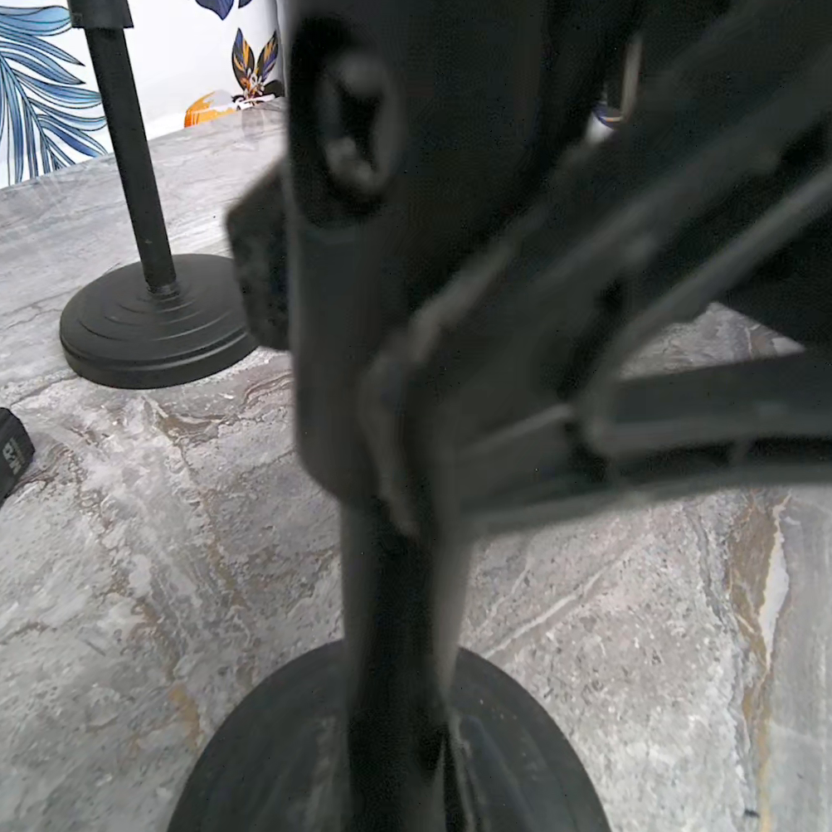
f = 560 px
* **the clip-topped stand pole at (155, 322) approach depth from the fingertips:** 226 mm
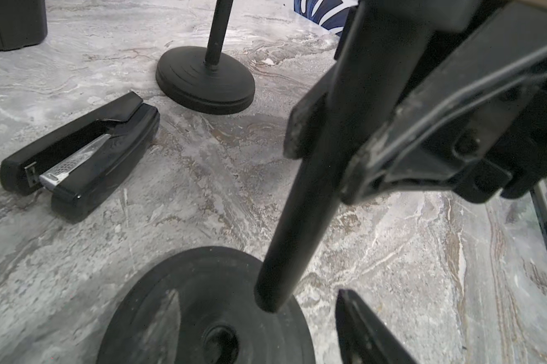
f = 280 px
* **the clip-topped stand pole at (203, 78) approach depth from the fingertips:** 239 mm
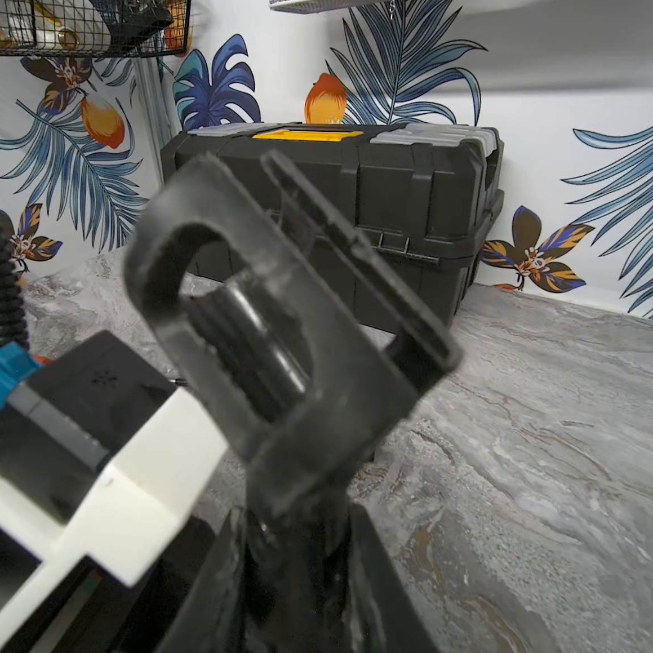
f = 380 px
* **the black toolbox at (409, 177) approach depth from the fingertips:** 293 mm
